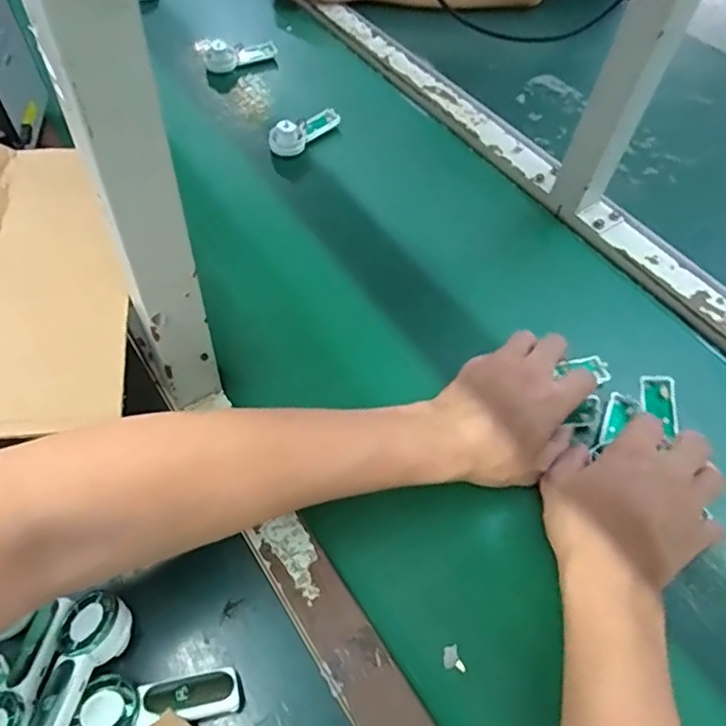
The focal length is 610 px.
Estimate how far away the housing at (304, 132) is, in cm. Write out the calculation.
Opposite edges: (268, 141), (340, 122)
Real size ≈ 8.5 cm
Apparent size = √((340 − 268)² + (141 − 122)²) = 74 px
Distance from the camera = focal length × real size ÷ apparent size = 610 × 8.5 ÷ 74 = 70.1 cm
